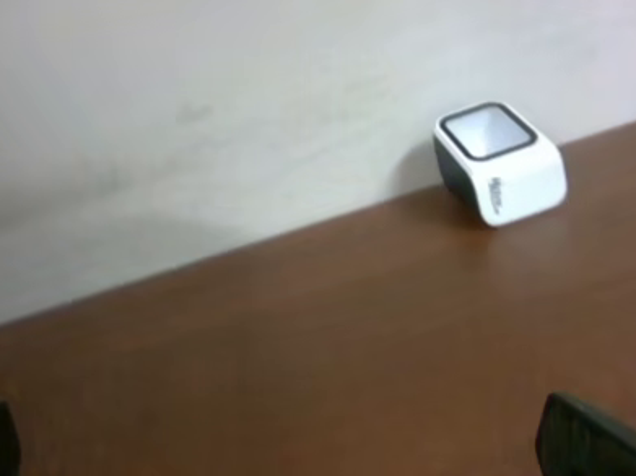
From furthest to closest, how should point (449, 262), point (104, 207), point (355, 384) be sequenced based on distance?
point (104, 207) → point (449, 262) → point (355, 384)

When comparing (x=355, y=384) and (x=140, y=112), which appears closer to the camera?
(x=355, y=384)

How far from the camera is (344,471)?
1.085ft

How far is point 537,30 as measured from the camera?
1.968 ft

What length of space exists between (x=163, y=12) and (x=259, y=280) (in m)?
0.30

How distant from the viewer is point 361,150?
2.059 ft

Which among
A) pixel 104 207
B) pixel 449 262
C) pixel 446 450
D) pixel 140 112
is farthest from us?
pixel 104 207

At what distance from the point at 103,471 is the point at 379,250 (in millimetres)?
328

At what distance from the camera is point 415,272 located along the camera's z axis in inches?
20.01

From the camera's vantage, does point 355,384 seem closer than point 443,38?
Yes

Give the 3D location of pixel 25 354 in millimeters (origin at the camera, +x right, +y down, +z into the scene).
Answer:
(-326, 130, 563)

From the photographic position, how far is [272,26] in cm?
55.7

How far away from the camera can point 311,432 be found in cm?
36.5

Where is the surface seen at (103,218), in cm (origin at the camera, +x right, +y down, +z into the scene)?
(-25.7, -2.3, 61.5)

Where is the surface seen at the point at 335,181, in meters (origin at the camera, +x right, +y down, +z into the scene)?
(0.020, -0.068, 0.638)

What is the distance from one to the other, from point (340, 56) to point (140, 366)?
0.38 meters

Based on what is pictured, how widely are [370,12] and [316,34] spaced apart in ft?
0.20

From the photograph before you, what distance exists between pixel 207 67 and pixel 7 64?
0.21 metres

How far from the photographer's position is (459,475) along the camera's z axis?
0.31 meters

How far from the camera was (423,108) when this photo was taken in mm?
617

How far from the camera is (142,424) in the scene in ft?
1.36

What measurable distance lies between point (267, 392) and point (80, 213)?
1.134 ft

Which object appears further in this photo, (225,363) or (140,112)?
(140,112)
